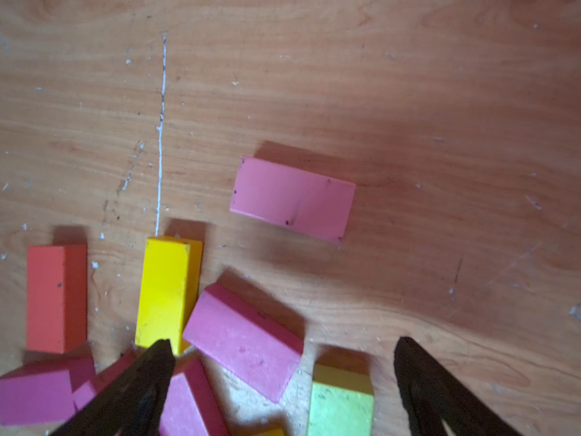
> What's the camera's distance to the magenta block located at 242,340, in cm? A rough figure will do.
I'd estimate 13 centimeters.
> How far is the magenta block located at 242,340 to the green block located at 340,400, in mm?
I'd say 55 millimeters.
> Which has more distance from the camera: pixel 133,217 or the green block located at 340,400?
I think pixel 133,217.
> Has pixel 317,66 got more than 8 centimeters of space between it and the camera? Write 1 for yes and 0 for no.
1
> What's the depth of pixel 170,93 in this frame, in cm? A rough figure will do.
Close to 16 centimeters.
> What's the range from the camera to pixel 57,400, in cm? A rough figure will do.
Its depth is about 15 centimeters.
